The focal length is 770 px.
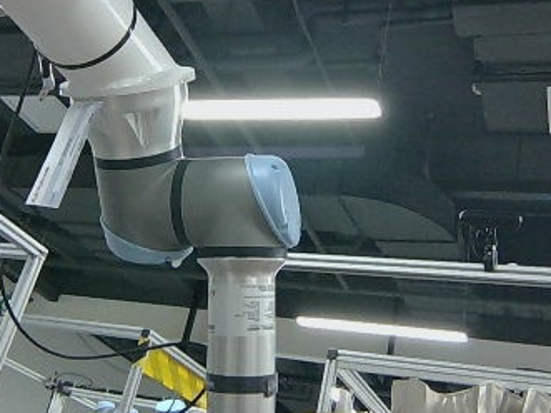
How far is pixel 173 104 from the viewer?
3.166 feet

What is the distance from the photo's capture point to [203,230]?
95.1cm

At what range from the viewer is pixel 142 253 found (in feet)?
3.290

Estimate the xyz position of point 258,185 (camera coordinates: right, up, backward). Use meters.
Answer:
(-0.020, 0.026, -0.943)

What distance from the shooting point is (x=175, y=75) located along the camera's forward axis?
0.949 m

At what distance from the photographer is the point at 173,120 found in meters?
0.977

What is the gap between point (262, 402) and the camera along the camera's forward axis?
94.6 centimetres

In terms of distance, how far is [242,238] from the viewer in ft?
3.082

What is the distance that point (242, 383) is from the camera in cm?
93.0

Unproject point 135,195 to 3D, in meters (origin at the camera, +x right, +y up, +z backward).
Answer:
(-0.175, 0.014, -0.964)

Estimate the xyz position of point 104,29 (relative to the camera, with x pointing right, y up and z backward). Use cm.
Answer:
(-19.2, 19.9, -84.9)

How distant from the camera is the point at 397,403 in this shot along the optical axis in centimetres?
214.3
